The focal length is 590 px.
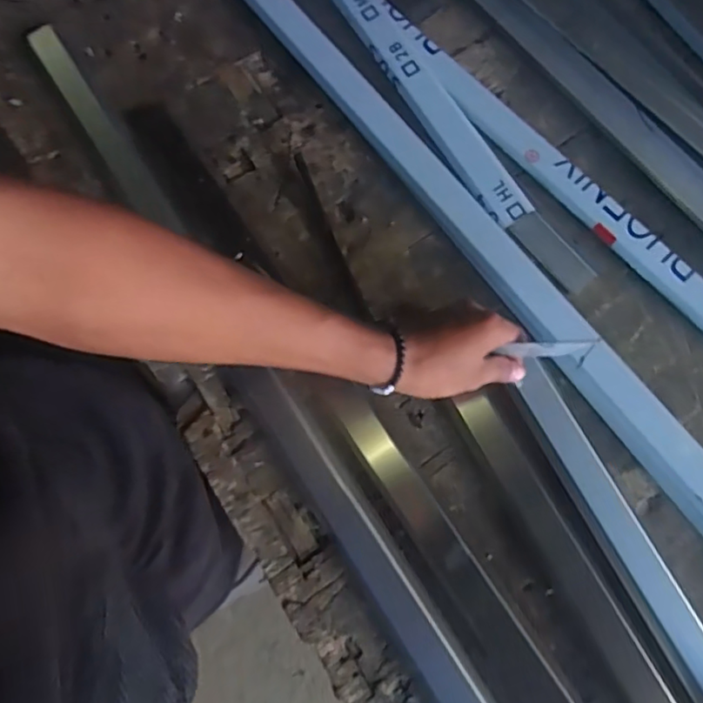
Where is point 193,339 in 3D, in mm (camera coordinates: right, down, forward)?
(-90, -9, 367)

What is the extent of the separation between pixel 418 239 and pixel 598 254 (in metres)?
0.181

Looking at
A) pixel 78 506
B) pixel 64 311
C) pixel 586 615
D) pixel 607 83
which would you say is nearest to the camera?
pixel 64 311

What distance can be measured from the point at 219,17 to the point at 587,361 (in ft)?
1.852

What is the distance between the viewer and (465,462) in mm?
549

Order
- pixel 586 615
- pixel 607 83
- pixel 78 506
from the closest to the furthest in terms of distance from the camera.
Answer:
pixel 78 506 < pixel 586 615 < pixel 607 83

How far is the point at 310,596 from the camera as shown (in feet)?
1.804

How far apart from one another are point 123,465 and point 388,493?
218 millimetres

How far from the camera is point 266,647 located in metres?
1.331

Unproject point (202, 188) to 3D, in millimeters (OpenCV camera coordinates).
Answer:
(-151, -172, 633)

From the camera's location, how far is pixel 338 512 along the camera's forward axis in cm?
55.7

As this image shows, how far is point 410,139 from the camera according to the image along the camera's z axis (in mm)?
601

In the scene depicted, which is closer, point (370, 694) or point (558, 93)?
point (370, 694)

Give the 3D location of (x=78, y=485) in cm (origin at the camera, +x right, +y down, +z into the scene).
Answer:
(-17.8, 8.7, 43.8)

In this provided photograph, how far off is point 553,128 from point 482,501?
388 mm

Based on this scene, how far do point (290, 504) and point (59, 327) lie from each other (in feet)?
0.956

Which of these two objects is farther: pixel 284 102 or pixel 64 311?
pixel 284 102

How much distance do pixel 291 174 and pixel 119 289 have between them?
0.330 m

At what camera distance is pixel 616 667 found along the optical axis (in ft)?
1.613

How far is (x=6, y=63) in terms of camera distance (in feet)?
2.331

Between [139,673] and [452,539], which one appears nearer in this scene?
[139,673]

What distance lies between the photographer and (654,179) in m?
0.547

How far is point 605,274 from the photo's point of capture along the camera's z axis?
0.556 metres
